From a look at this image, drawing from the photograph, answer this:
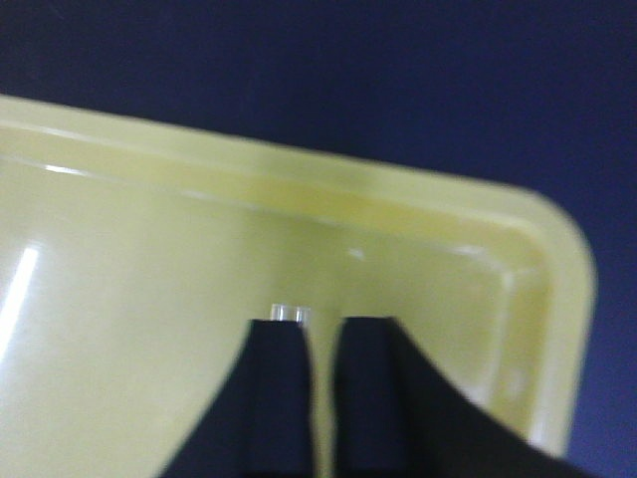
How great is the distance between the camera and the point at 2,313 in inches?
10.67

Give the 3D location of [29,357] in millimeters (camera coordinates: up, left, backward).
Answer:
(-71, 154, -264)

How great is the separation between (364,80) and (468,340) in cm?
14.5

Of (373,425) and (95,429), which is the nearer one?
(373,425)

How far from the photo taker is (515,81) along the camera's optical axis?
256 millimetres

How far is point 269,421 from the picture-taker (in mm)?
76

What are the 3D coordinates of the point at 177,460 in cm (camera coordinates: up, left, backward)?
(-3.2, 1.9, -6.8)

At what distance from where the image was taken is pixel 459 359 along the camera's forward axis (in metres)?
0.234

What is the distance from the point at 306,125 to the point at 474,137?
89 millimetres

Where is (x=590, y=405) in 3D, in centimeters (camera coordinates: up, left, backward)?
(-8.2, -12.2, -22.4)

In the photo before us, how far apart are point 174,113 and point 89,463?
0.190m

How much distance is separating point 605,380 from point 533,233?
7.8 cm

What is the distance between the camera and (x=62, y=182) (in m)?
0.280

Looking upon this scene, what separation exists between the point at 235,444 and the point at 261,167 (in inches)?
6.82

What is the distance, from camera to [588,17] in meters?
0.256

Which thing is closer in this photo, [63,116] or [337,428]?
[337,428]

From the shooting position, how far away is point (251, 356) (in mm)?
93

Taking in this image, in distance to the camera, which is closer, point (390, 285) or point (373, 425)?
point (373, 425)

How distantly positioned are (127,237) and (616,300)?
0.806ft

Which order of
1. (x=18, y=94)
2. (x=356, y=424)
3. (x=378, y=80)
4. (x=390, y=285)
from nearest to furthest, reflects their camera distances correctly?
(x=356, y=424), (x=390, y=285), (x=378, y=80), (x=18, y=94)

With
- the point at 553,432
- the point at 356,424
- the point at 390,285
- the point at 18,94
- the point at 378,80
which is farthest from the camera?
the point at 18,94

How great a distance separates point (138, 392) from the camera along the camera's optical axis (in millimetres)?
253

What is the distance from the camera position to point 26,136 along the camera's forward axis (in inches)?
10.30
